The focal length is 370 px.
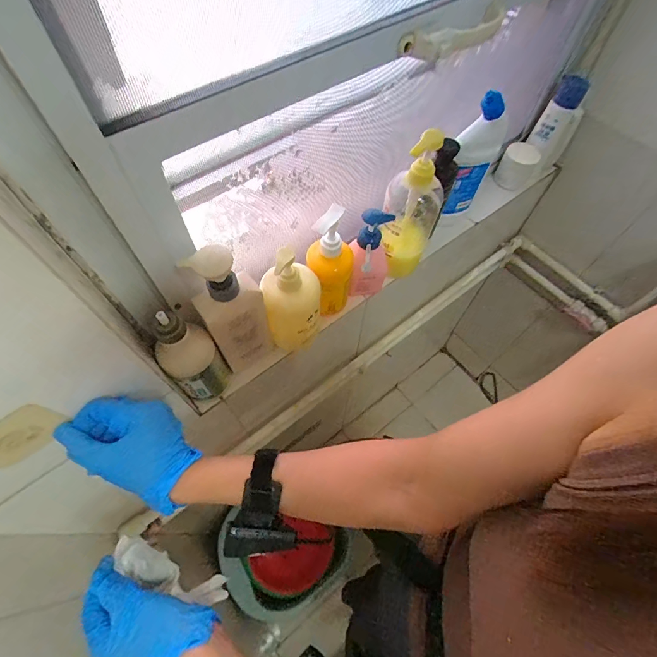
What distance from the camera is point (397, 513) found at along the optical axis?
1.144 ft

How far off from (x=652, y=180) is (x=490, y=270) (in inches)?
15.35

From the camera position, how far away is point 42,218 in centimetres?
31.4

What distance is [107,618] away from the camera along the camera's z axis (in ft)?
1.082

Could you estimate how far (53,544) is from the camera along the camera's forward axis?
480 mm

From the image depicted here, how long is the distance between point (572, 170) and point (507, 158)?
0.833ft

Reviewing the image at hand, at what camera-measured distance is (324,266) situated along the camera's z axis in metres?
0.531

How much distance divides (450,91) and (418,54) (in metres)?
0.135

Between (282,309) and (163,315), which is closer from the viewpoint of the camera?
(163,315)

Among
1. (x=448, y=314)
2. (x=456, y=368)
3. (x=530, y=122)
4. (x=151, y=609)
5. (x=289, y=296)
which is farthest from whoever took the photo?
(x=456, y=368)

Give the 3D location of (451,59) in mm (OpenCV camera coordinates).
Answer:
(145, -318, 432)

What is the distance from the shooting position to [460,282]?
0.948 meters

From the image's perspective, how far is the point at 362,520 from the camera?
0.361 m

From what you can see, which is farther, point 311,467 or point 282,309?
point 282,309

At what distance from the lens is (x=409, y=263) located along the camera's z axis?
0.657 m

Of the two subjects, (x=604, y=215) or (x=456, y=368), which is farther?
(x=456, y=368)

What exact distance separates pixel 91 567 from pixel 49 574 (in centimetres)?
8.0

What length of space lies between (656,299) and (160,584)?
1090 millimetres

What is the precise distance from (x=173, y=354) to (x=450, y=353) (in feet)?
4.595

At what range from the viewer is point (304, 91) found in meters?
0.640

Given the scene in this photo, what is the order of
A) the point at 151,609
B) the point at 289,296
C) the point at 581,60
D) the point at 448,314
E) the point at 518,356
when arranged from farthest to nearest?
1. the point at 448,314
2. the point at 518,356
3. the point at 581,60
4. the point at 289,296
5. the point at 151,609

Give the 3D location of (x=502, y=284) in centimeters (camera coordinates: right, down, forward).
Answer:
(63.9, -16.1, 134.6)

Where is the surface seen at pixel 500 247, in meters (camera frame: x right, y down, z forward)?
(0.481, -0.227, 1.024)
